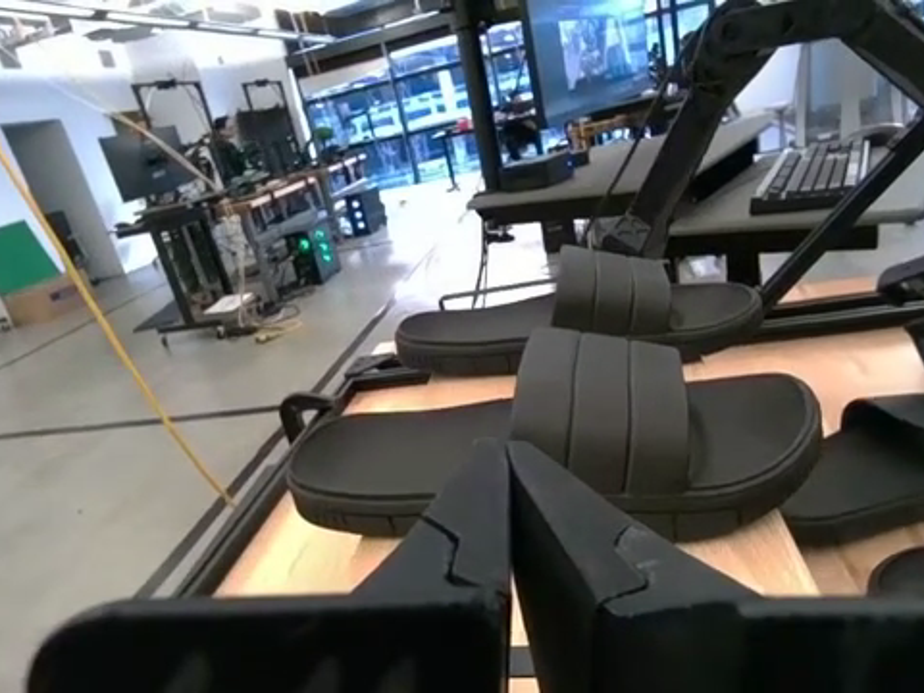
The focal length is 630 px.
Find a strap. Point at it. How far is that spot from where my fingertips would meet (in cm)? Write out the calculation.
Where the fingertips would meet: at (503, 461), depth: about 11.0 cm
Strap: at (615, 287), depth: about 40.8 cm
Forward = object depth - fingertip depth = 40.8 - 11.0 = 29.8 cm
Right of the fingertips: about 10.1 cm
Down from the fingertips: about -6.2 cm
Total distance = sqrt(forward^2 + right^2 + down^2) = sqrt(29.8^2 + 10.1^2 + (-6.2)^2) = 32.1 cm
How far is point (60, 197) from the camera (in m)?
5.110
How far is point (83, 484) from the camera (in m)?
2.429
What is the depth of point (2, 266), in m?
4.898
